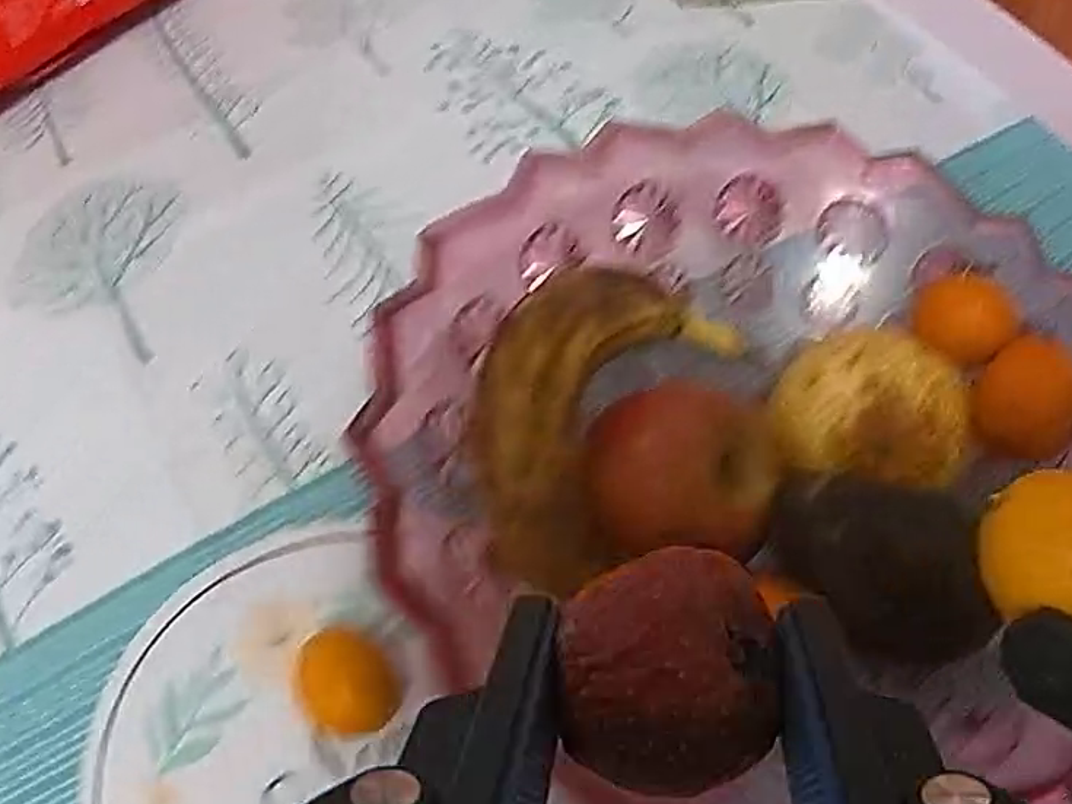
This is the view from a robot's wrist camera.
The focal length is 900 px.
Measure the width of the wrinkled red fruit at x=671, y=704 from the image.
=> 2.5 centimetres
